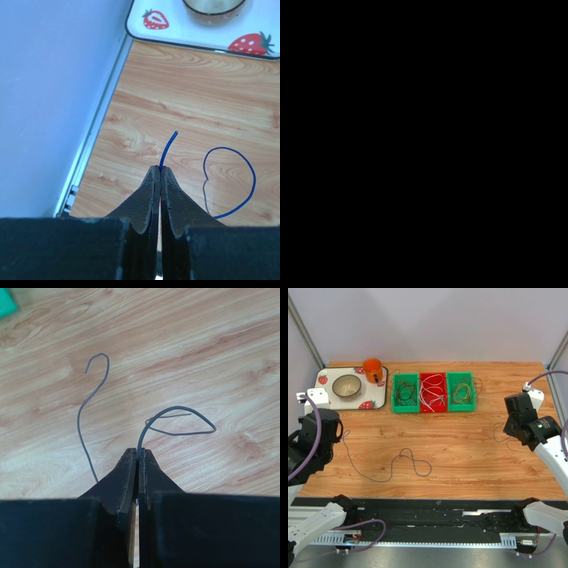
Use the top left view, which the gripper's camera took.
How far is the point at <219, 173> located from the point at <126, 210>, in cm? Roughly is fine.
39cm
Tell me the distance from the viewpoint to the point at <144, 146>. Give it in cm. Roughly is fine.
49cm
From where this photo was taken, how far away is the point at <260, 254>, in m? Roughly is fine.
0.03m
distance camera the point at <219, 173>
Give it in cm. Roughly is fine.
44cm
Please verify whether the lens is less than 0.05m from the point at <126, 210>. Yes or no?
No
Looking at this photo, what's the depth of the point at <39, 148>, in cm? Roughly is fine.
46cm
